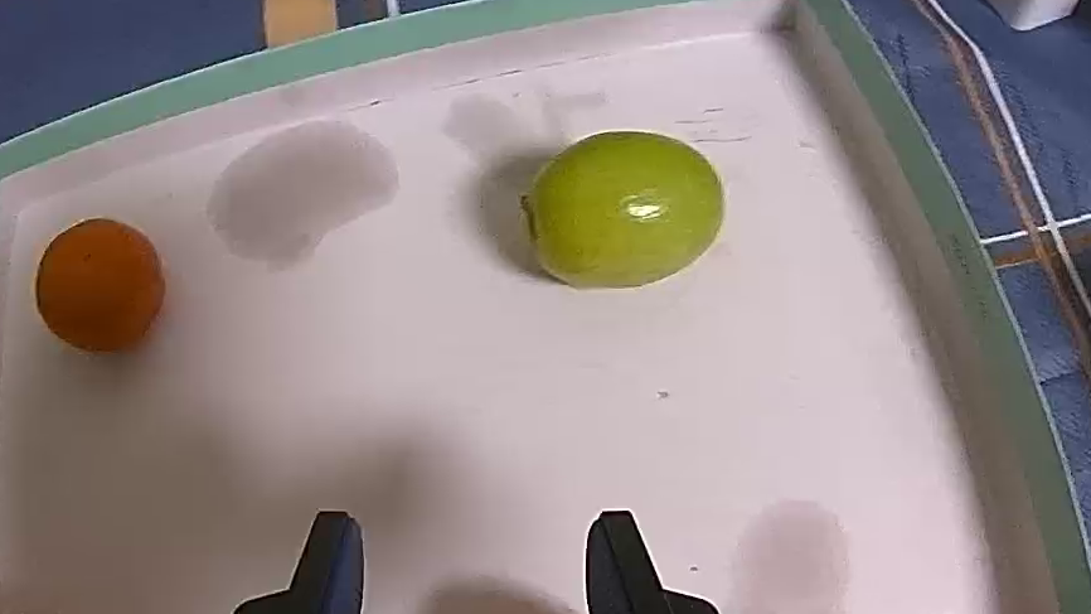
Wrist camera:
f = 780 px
**How far off is the white tray at (818, 422) from the green fruit at (629, 206)?**
Approximately 7.4 centimeters.

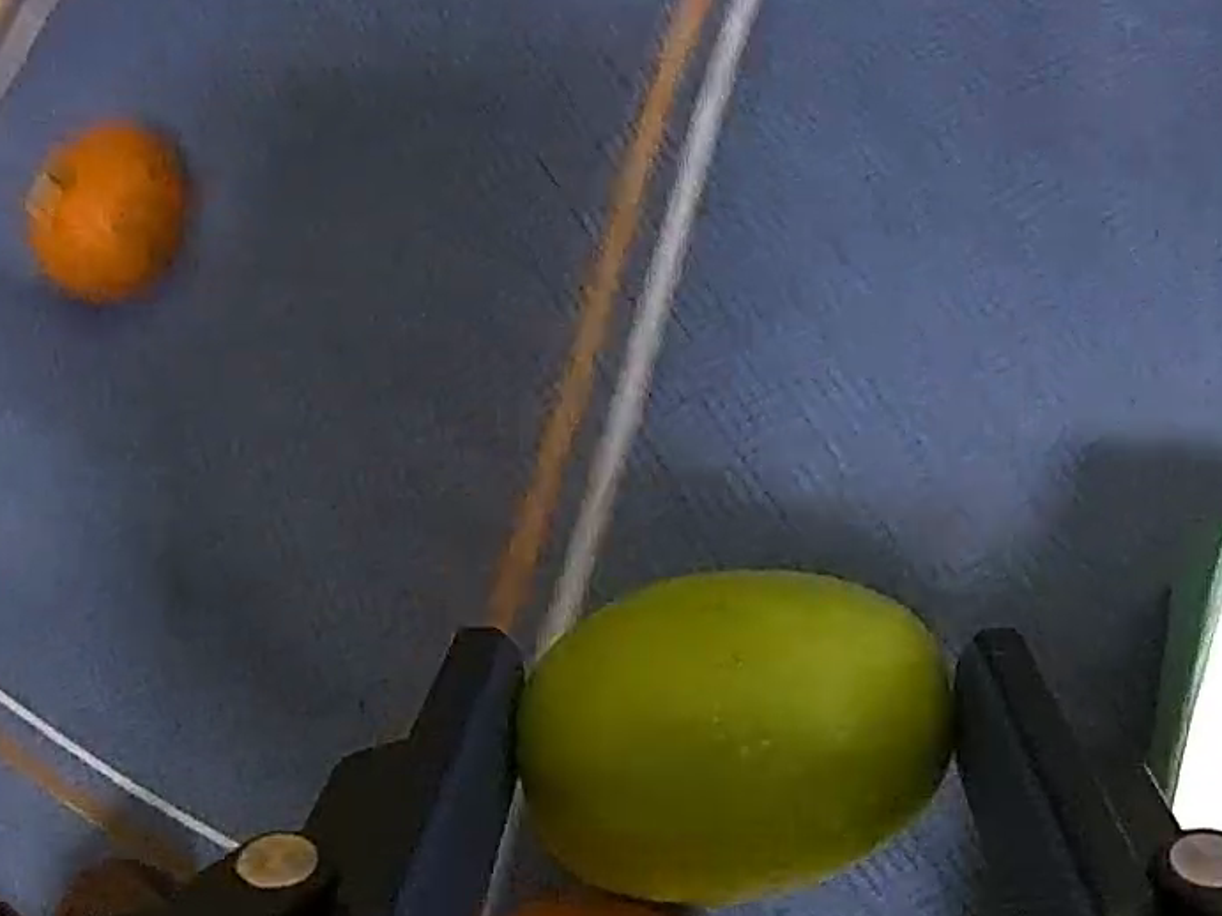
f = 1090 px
**How far off is the green fruit at (718, 738) from the small orange at (110, 195)?**
Approximately 16.0 centimeters.

